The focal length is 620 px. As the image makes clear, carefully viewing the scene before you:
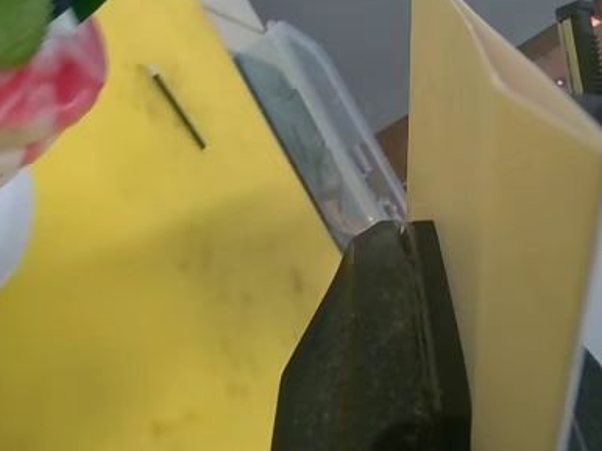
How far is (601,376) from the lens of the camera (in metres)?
0.062

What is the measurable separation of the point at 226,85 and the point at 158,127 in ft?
0.486

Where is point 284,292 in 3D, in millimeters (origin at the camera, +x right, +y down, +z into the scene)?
(-9, 39, 366)

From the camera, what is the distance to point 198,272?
0.982ft

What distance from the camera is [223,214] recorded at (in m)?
0.352

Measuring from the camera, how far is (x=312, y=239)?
0.462 meters

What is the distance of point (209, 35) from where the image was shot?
506 millimetres

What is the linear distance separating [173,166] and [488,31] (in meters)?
0.284

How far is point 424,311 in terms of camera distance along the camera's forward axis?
65 mm

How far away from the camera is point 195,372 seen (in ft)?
0.841

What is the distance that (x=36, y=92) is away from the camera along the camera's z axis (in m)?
0.144

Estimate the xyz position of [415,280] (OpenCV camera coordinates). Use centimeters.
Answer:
(1.3, 0.6, 6.9)

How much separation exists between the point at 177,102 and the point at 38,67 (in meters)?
0.228

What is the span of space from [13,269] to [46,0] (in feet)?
0.319

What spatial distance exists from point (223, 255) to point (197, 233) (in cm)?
2.1

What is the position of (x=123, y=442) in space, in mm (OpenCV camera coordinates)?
(-56, 69, 206)

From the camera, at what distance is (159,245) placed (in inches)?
11.12
